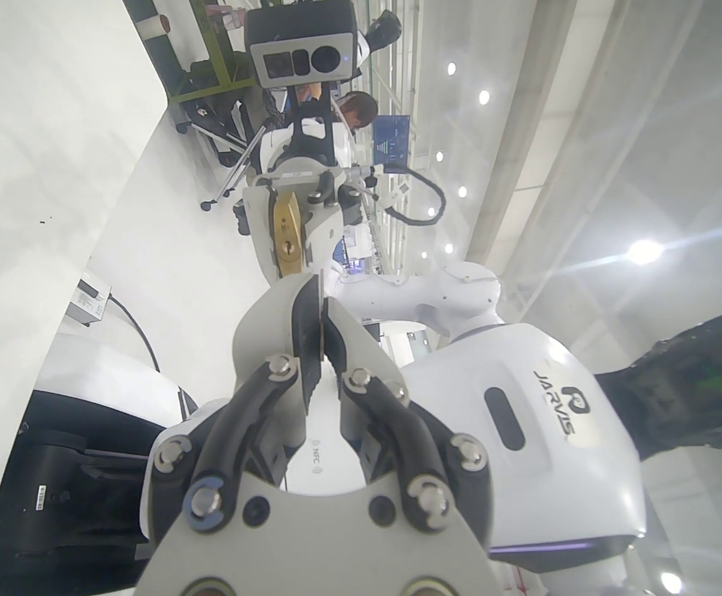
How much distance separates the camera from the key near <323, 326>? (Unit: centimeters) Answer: Approximately 11.9 centimeters.
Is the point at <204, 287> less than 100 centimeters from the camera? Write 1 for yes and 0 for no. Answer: 0
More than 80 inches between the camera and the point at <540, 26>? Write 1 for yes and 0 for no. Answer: 1
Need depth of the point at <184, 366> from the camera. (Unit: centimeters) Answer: Approximately 140.2 centimeters.
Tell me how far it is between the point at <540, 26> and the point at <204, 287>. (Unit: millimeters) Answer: Approximately 5289 millimeters.
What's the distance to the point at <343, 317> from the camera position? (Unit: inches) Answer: Approximately 4.5 inches.
